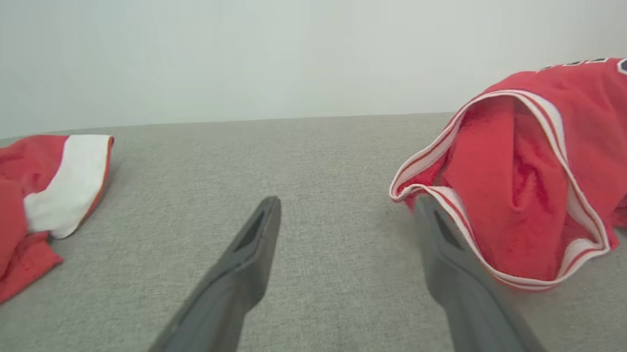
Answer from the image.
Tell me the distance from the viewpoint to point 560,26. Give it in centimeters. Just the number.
63.7
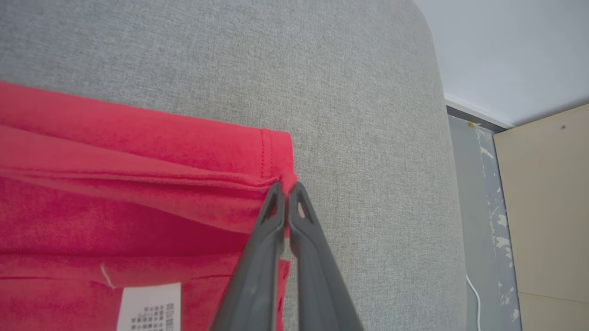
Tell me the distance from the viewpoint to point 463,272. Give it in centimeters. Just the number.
22.9
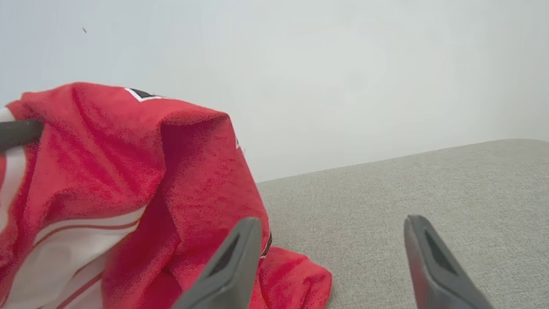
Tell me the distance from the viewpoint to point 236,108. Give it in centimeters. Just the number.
67.0
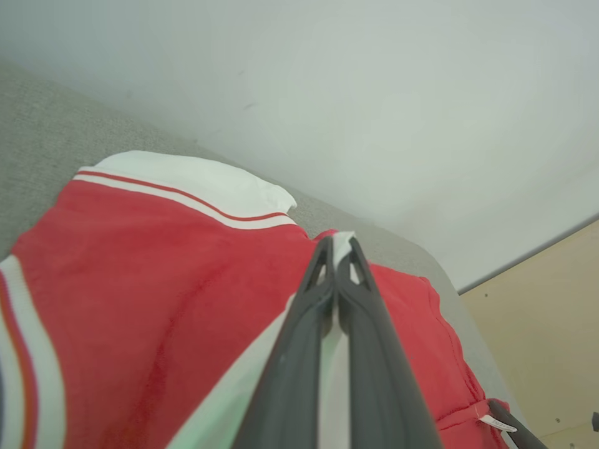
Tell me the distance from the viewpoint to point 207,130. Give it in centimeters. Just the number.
43.9
